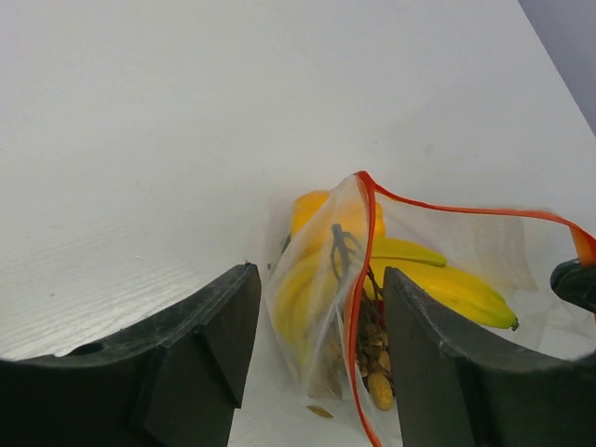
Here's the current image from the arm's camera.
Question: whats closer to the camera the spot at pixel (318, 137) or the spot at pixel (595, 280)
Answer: the spot at pixel (595, 280)

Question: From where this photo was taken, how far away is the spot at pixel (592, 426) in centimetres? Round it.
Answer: 3 centimetres

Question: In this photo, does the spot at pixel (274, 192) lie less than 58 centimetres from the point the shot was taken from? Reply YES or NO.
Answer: YES

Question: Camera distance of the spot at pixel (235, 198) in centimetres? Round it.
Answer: 39 centimetres

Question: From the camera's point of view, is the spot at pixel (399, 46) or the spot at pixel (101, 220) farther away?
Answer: the spot at pixel (399, 46)

